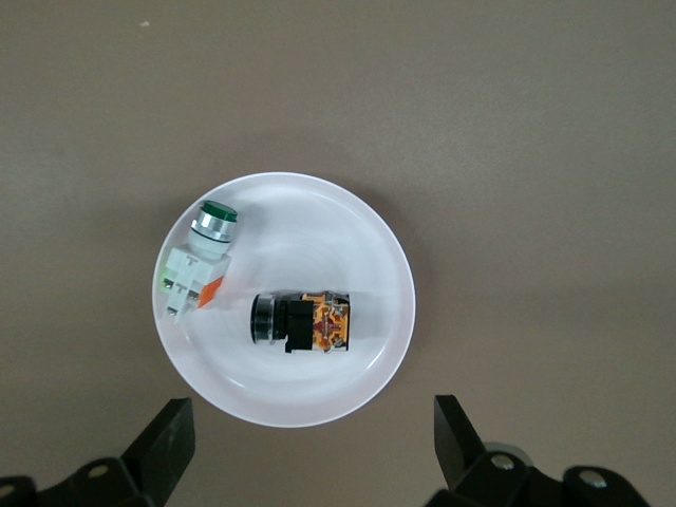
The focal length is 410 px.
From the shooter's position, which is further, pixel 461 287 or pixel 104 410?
pixel 104 410

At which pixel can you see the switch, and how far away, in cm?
(303, 322), 27.4 cm

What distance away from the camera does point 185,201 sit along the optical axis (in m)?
0.295

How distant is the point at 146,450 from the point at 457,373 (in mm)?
241

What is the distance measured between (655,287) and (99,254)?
404mm

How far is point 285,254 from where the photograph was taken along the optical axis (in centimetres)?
29.7

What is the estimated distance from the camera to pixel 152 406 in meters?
0.325

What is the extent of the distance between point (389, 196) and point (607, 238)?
0.155 meters

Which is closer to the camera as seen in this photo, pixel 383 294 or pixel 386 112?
pixel 386 112

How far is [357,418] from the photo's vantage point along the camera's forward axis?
0.317 meters

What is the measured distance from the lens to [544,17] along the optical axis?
0.260 metres

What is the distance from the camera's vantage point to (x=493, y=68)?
10.50 inches

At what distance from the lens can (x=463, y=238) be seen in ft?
0.944

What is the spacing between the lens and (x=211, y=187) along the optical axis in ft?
0.958

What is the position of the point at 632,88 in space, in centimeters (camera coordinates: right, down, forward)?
(19.0, -10.9, 26.4)

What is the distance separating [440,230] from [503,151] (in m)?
0.067

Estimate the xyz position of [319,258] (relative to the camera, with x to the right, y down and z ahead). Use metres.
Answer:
(-0.015, 0.002, 0.296)

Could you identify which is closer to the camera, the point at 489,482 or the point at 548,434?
the point at 489,482
